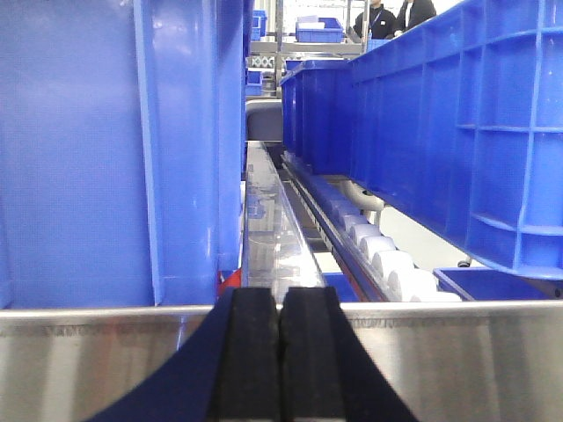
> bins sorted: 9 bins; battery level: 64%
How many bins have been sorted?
9 bins
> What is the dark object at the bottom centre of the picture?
It looks like the black gripper of the robot or hand-held device.
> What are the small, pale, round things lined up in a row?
Rollers
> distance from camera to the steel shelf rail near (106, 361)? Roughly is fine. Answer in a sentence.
From the viewpoint of this photo, the steel shelf rail near (106, 361) is 18 centimetres away.
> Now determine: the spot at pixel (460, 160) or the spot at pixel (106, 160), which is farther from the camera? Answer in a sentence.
As for the spot at pixel (460, 160) and the spot at pixel (106, 160), the farther away is the spot at pixel (460, 160).
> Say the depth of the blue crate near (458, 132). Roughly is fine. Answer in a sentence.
The scene depth at the blue crate near (458, 132) is 30 centimetres.
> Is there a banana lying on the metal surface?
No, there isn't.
